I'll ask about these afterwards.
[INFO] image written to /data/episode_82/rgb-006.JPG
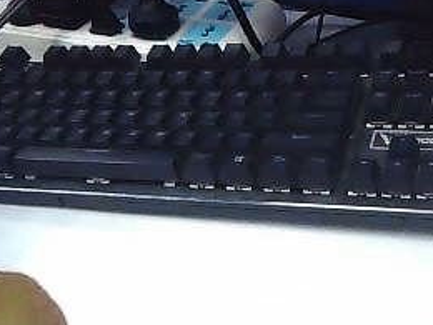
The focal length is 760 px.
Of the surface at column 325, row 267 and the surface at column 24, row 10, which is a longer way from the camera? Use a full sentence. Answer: In this photo, of the surface at column 325, row 267 and the surface at column 24, row 10, the more distant one is the surface at column 24, row 10.
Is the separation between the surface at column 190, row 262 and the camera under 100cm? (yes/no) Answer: yes
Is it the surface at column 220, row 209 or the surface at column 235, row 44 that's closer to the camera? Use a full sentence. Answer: When the surface at column 220, row 209 and the surface at column 235, row 44 are compared by distance to the camera, the closer is the surface at column 220, row 209.
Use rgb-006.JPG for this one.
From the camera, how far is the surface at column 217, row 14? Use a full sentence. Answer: The picture puts the surface at column 217, row 14 at a depth of 60.6cm.
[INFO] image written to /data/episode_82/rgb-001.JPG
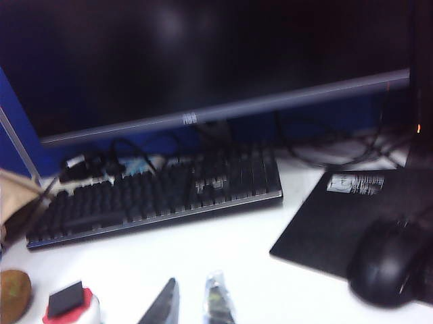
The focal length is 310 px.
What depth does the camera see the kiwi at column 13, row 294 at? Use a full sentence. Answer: From the viewpoint of this photo, the kiwi at column 13, row 294 is 38.1cm away.
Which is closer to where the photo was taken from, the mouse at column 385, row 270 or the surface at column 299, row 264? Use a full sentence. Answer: In the comparison between the mouse at column 385, row 270 and the surface at column 299, row 264, the closer to the camera is the mouse at column 385, row 270.
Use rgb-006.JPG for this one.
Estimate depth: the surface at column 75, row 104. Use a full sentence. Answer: In camera coordinates, the surface at column 75, row 104 has a depth of 52.6cm.
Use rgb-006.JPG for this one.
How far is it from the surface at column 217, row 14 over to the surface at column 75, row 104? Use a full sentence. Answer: distance from the surface at column 217, row 14 to the surface at column 75, row 104 is roughly 14.7cm
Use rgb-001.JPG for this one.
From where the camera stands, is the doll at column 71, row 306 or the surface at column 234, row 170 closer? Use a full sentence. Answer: Between the surface at column 234, row 170 and the doll at column 71, row 306, the nearer to the camera turns out to be the doll at column 71, row 306.
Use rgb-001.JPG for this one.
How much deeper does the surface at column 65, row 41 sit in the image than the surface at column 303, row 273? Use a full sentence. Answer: The front-to-back separation from the surface at column 303, row 273 back to the surface at column 65, row 41 is 12.7cm.
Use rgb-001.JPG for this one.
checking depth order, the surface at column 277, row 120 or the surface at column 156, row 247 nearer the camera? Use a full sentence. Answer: In the comparison between the surface at column 277, row 120 and the surface at column 156, row 247, the closer to the camera is the surface at column 156, row 247.
